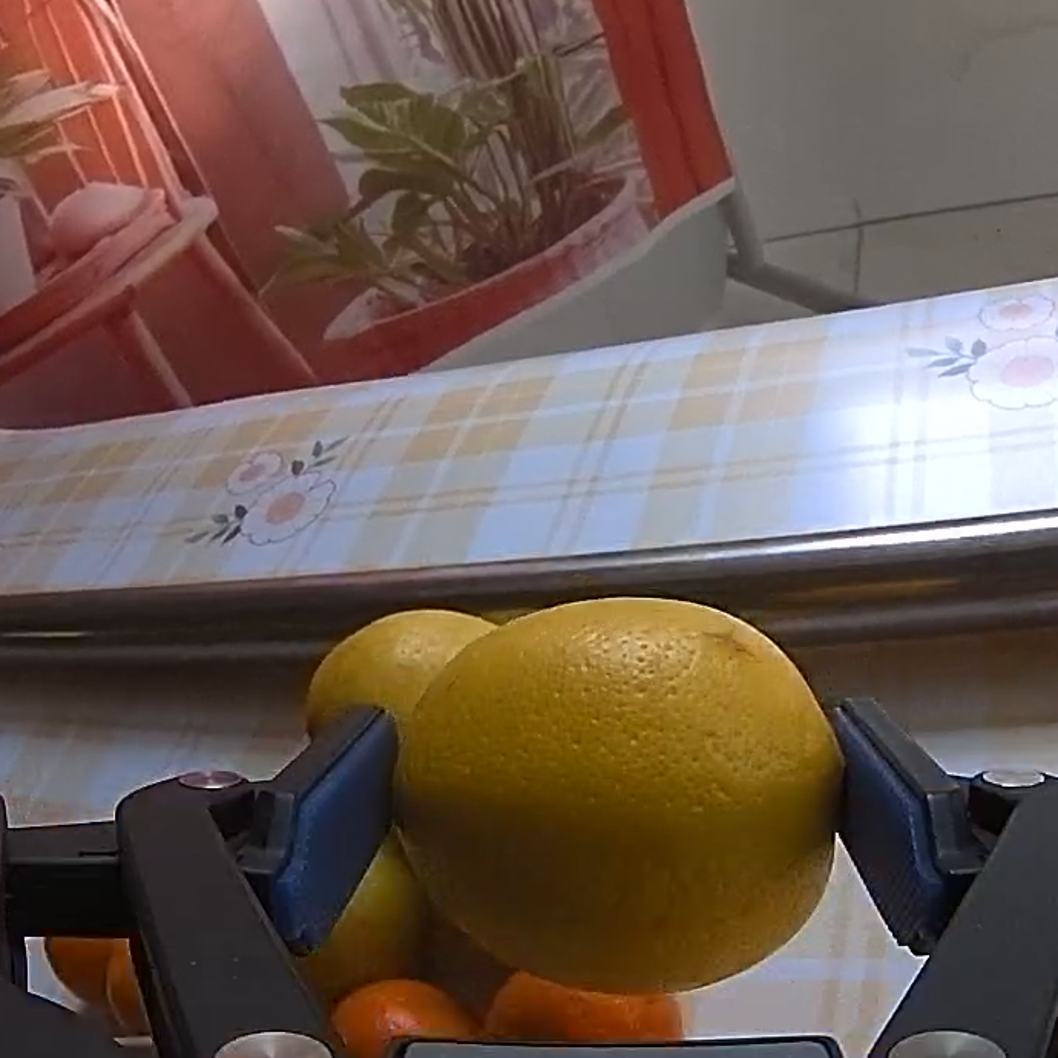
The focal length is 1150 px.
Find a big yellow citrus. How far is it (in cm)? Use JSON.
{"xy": [618, 779], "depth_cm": 11.5}
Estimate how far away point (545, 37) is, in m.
1.015
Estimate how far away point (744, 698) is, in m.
0.121
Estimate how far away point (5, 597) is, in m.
0.384
